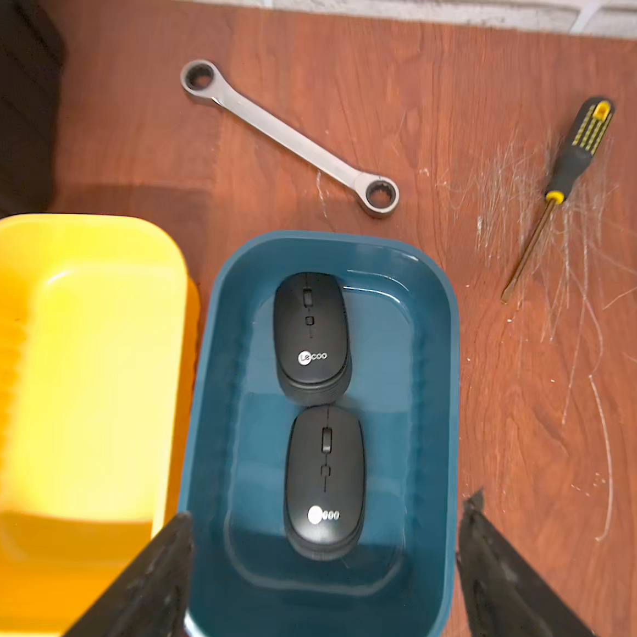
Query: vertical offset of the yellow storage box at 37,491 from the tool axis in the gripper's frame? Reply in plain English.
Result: It's 14.1 centimetres down in the gripper's frame.
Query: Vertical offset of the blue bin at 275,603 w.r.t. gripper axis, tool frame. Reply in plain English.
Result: Roughly 19.3 centimetres down.
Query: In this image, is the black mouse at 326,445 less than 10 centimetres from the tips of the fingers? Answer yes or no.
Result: No.
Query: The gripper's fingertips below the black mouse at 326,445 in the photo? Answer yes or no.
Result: Yes.
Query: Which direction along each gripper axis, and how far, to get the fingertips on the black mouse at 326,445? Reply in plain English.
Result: Go 0.8 centimetres left, 9.9 centimetres down and 13.7 centimetres forward.
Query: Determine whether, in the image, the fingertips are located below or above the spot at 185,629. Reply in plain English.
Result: The fingertips appear above the spot at 185,629 in the image.
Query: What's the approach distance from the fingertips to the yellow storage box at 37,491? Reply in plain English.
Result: 13.4 centimetres more.
